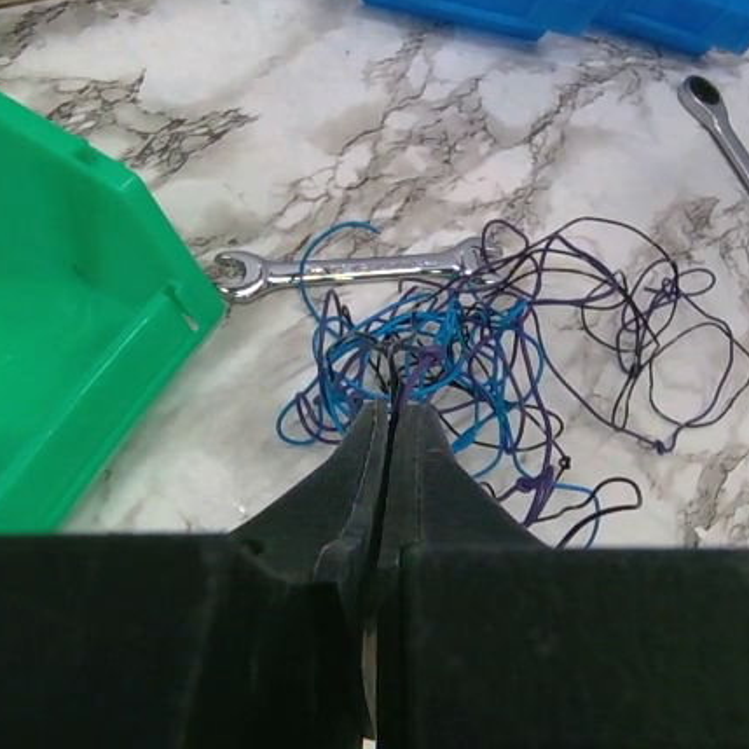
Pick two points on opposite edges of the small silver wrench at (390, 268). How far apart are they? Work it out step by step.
True span: about 13.6 cm
Opposite edges: (218, 278), (487, 263)
Apparent span = sqrt((487 - 218)^2 + (278 - 263)^2) = 269 px
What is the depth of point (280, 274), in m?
0.314
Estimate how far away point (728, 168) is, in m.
0.482
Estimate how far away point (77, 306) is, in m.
0.272
